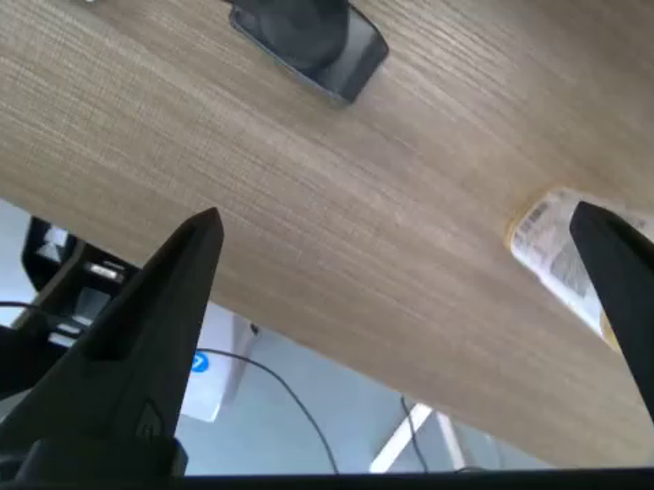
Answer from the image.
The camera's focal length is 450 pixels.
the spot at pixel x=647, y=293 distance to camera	0.091 meters
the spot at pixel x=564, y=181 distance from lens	0.295 meters
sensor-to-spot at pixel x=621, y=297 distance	0.102 meters
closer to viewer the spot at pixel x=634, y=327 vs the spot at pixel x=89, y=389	the spot at pixel x=89, y=389
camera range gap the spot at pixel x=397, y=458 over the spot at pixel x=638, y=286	1.224 meters
